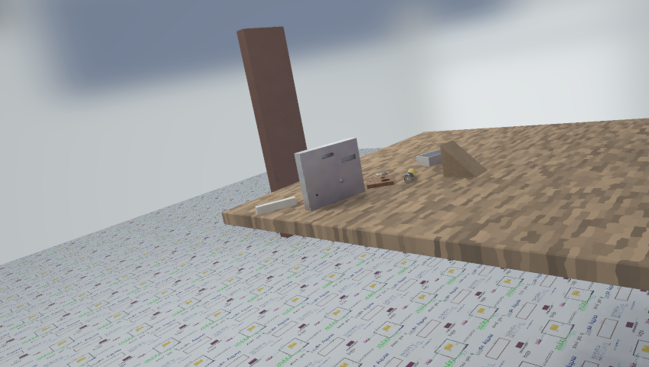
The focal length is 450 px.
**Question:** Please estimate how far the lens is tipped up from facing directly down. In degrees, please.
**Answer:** ~77°

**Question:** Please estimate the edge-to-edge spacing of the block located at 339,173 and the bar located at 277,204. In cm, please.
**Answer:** ~6 cm

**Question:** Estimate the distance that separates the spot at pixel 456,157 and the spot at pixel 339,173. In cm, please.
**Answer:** ~25 cm

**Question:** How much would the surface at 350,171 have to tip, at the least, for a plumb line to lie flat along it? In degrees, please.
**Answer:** ~0°

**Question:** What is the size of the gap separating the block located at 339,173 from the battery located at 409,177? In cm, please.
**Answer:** ~9 cm

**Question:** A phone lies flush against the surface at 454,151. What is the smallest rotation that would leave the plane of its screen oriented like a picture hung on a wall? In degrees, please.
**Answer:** ~47°

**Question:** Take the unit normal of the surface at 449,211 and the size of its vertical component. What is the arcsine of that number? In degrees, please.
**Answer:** ~90°

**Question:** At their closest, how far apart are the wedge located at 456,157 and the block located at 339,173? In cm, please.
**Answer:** ~17 cm

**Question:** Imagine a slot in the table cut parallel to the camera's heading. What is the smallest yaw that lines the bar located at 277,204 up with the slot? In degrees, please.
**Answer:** ~74°

